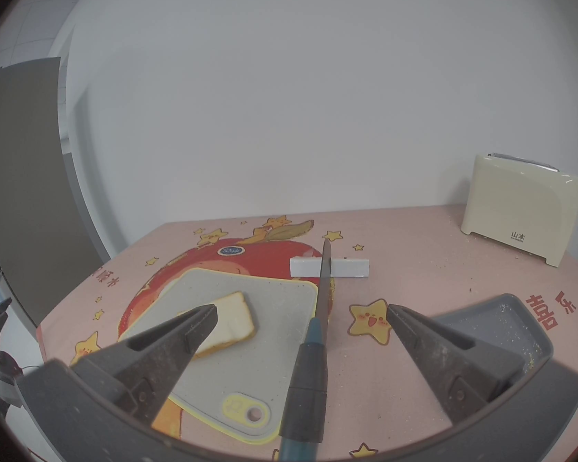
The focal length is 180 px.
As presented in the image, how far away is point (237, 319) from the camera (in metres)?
0.201

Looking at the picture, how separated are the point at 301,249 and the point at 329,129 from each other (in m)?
0.287

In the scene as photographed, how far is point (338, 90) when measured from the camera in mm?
327

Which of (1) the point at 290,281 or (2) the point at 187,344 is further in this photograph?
(1) the point at 290,281

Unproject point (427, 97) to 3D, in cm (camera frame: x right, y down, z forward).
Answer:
(32.2, -31.3, 27.7)

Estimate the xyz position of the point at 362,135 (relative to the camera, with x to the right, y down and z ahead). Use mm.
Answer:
(171, -224, 364)

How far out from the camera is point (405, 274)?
0.737 ft

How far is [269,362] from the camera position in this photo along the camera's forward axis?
0.157m

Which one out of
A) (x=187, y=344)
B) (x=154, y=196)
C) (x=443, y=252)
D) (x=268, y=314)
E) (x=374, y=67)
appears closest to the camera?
(x=187, y=344)

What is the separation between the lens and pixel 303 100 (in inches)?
13.99

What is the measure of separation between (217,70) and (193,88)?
3.61 inches

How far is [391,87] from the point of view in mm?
292

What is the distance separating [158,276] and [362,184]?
514 mm

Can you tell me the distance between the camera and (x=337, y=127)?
0.369 metres

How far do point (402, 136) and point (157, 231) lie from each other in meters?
0.816

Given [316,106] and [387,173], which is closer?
[316,106]

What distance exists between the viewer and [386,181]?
39.9 cm

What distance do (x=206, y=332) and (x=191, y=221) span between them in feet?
1.971

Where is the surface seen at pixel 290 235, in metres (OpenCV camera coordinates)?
(0.004, 0.011, 0.391)

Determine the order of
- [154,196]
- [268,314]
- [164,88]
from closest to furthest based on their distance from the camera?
[268,314], [164,88], [154,196]

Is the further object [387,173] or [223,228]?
[223,228]

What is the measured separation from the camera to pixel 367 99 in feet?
1.056

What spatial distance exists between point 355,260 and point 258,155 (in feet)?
1.183
